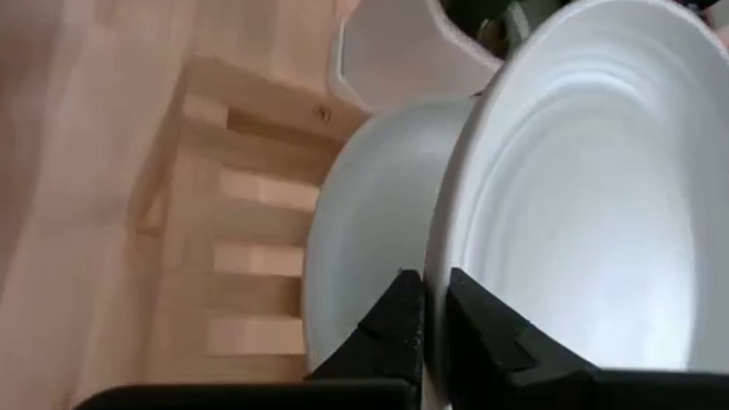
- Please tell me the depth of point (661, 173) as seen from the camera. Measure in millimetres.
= 168
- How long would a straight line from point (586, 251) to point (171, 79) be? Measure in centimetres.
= 31.3
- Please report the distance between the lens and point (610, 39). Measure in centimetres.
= 14.0
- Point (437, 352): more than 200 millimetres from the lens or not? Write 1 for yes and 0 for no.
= 0
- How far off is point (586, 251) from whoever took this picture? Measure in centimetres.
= 15.1
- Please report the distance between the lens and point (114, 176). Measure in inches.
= 11.8
